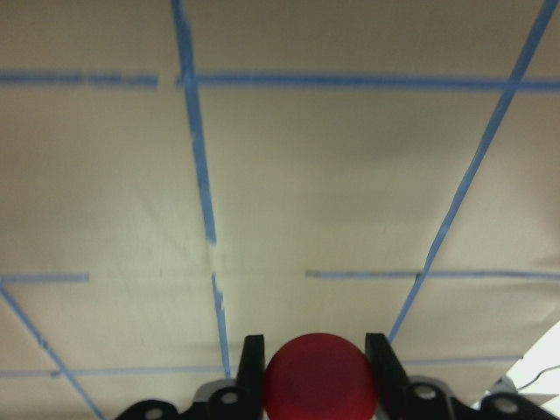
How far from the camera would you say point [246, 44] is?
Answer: 27.4 centimetres
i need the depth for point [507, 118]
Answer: 33.0 centimetres
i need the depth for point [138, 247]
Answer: 41.5 centimetres
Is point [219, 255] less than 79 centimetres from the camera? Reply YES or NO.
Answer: YES
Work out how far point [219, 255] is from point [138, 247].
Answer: 8.2 centimetres
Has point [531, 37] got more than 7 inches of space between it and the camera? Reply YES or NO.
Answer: YES
